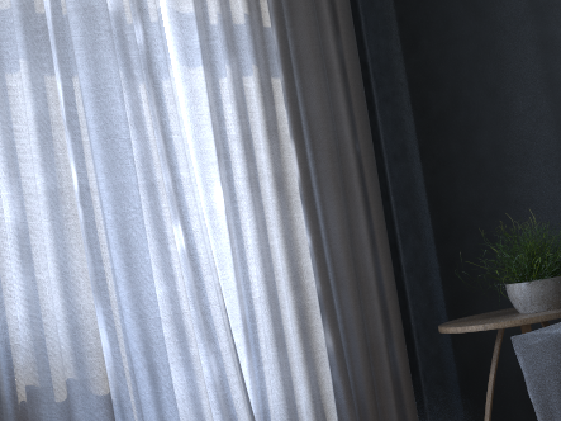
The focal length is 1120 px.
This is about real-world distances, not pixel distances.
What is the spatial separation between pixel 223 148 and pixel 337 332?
0.80 m

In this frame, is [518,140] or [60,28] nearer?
[60,28]

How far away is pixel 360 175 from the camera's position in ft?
14.1

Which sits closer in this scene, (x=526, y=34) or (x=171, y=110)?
(x=171, y=110)

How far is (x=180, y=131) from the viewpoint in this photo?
3737 millimetres

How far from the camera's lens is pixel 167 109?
12.1 feet

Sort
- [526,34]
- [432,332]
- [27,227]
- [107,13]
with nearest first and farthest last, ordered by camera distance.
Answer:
[27,227] → [107,13] → [526,34] → [432,332]

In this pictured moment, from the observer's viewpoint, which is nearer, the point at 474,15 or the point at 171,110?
the point at 171,110

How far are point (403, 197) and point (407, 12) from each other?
0.77 m

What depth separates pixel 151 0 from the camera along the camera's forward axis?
3732mm

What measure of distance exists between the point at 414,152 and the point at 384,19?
0.58m

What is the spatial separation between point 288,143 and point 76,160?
887 millimetres

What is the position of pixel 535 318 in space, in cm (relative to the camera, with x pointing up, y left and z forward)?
(-35, -82, 358)

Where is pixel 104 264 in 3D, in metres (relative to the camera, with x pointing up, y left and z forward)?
(-0.16, 0.52, 3.46)

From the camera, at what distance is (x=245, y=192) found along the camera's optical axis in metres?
3.90

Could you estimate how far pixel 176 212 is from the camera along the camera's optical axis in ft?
12.1

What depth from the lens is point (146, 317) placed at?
11.6 ft

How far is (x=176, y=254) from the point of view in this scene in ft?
11.9

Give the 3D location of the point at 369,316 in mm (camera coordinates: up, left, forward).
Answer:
(-401, -337, 4269)

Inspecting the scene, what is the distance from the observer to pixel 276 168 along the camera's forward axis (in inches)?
160

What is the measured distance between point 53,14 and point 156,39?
1.21ft

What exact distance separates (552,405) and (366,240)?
1.26m

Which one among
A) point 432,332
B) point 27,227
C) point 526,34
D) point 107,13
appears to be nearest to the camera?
point 27,227
